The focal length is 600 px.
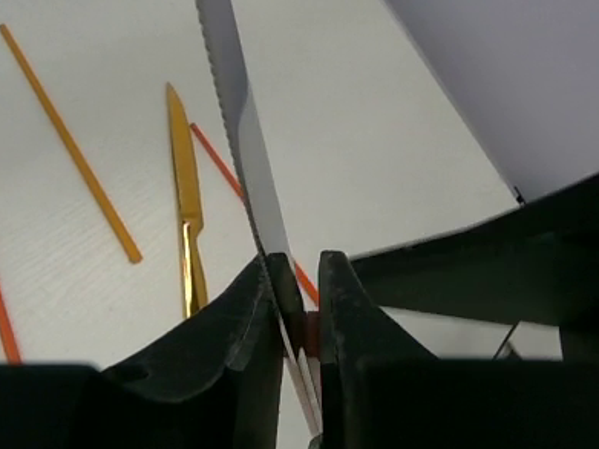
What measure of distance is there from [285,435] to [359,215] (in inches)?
7.68

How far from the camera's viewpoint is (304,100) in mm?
531

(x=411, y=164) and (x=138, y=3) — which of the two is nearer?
(x=138, y=3)

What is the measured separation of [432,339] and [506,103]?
283mm

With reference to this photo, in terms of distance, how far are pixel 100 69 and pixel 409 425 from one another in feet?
1.477

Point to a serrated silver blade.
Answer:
[218, 46]

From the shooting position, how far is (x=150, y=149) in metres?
0.444

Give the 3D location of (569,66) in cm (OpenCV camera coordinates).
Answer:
(27.2, -15.9, 58.3)

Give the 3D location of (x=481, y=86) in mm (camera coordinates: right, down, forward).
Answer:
(205, -155, 658)

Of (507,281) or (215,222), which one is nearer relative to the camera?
(507,281)

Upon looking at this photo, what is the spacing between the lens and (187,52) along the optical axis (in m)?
0.479

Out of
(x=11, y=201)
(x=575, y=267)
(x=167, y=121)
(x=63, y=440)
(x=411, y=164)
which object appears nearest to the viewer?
(x=63, y=440)

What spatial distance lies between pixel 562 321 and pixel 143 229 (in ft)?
1.033

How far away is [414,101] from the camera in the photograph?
607 millimetres

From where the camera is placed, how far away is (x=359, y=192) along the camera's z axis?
0.540m

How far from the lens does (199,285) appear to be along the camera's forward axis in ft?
1.437

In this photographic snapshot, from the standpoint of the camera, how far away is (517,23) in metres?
0.592

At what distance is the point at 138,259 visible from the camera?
418 millimetres
